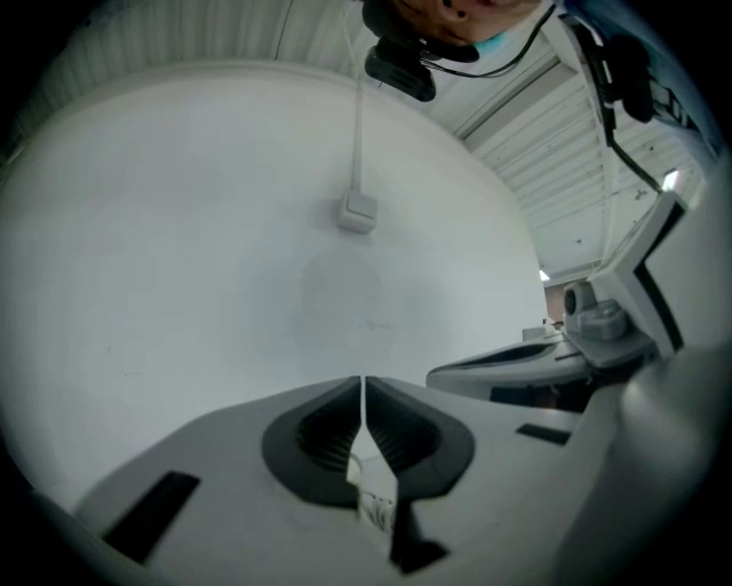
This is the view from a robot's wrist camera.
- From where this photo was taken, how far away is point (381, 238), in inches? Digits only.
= 18.0
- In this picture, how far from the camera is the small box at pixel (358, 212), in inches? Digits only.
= 14.8
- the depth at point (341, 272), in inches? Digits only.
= 15.2
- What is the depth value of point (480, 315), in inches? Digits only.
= 24.9
